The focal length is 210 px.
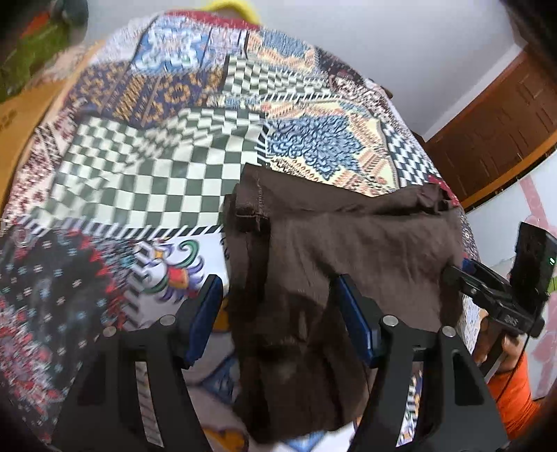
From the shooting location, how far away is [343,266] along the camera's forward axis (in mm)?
120

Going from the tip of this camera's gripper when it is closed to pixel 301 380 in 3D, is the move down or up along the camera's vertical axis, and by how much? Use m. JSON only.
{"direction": "down", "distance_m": 0.051}

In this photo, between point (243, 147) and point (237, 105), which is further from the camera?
point (237, 105)

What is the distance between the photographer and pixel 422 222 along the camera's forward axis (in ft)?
0.482

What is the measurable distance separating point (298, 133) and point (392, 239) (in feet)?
0.459

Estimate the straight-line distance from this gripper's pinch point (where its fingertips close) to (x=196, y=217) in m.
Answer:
0.075

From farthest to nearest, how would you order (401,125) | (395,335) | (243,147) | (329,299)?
(401,125) → (243,147) → (329,299) → (395,335)

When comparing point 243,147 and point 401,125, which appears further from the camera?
point 401,125

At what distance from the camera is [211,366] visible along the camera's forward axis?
0.340ft

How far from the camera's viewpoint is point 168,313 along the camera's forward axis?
10.9 cm

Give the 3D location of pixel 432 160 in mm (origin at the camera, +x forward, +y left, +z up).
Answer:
(1751, -1603, 673)

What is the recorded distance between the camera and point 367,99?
420mm

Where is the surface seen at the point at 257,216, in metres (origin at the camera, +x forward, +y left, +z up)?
(0.123, 0.012, 0.004)

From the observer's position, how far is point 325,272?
116mm

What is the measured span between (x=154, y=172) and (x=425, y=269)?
0.778ft

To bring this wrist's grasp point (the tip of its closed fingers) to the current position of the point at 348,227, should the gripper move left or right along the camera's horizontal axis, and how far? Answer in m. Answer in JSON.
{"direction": "right", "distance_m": 0.043}

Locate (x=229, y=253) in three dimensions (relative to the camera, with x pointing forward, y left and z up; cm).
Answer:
(13.0, 3.1, -1.8)

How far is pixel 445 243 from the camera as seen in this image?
0.496ft

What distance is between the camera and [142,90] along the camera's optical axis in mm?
227

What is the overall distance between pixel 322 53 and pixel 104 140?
51.3 cm

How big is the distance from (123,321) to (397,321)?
14.8 centimetres

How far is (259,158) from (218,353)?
15.3cm

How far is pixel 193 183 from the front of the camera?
0.525ft

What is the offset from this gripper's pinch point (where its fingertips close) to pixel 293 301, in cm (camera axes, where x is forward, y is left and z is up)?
(-2.4, -0.7, -0.6)

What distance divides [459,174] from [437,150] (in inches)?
14.47

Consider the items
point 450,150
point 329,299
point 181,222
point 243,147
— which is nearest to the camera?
point 329,299

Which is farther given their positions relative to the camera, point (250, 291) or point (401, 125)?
point (401, 125)
